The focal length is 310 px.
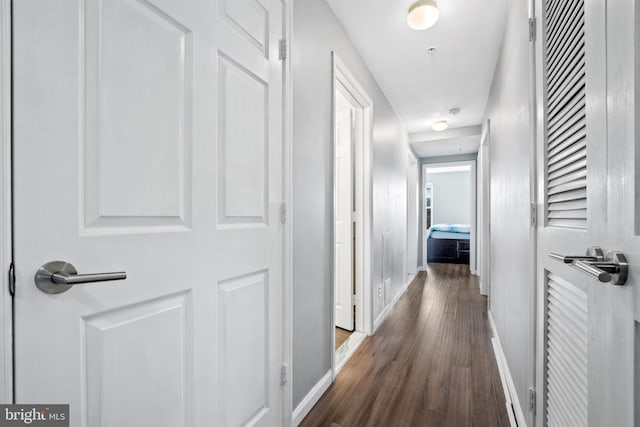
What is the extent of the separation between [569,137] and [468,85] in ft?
8.62

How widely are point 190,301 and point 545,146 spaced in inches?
52.2

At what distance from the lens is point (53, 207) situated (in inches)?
24.9

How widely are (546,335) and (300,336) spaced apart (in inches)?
43.1

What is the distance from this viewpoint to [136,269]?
781mm

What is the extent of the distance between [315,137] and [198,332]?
4.00 feet

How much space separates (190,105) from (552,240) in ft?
4.10

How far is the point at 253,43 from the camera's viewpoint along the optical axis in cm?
123

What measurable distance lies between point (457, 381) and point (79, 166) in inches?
89.7

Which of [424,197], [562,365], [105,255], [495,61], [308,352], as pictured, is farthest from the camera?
[424,197]

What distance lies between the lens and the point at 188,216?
933mm

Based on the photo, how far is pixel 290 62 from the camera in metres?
1.44

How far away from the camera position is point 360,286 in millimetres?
2787

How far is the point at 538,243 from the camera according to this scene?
120cm

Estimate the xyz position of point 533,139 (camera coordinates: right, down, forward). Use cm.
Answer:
(86, -30, 123)

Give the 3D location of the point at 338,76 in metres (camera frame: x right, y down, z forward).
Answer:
(0.13, -0.98, 2.17)

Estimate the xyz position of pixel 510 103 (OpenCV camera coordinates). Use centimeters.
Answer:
(119, -69, 190)

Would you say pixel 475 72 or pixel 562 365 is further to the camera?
pixel 475 72

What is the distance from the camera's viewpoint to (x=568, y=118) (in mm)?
888

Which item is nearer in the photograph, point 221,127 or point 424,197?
point 221,127

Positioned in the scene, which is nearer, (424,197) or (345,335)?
(345,335)

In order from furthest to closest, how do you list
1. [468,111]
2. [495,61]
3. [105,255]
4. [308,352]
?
[468,111], [495,61], [308,352], [105,255]

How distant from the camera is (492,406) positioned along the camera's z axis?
1731 millimetres
